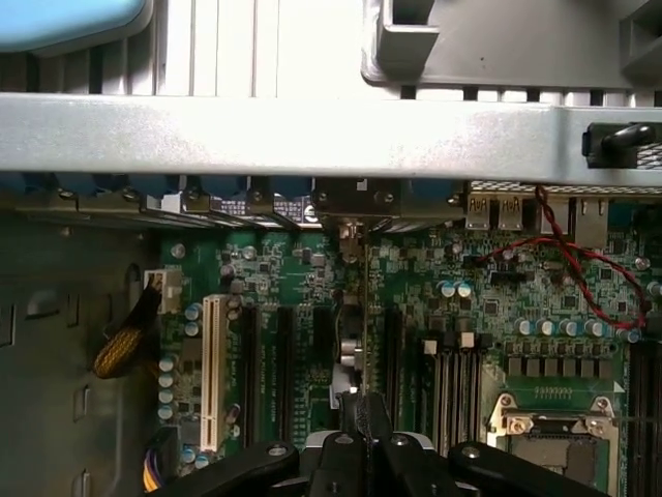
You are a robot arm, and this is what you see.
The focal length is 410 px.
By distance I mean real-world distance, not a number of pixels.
### What distance separates pixel (37, 134) from pixel (194, 465)?
21.0 centimetres.

### Where along the depth axis is pixel (295, 407), counting from the camera?
23.9 centimetres.

### How far back from the lens is pixel (290, 238)?
23.9 centimetres.

### Report the depth value at pixel (154, 122).
8.6 centimetres.

### How far from the camera would you say pixel (37, 134) is?
8.6 centimetres.

### What's the depth of pixel (194, 465) in this frame?
23.3 centimetres.

### Say the depth of pixel (272, 452).
9.9 centimetres.

### Length of the straight line joining pixel (272, 452) and pixel (154, 122)?
8.1 centimetres.

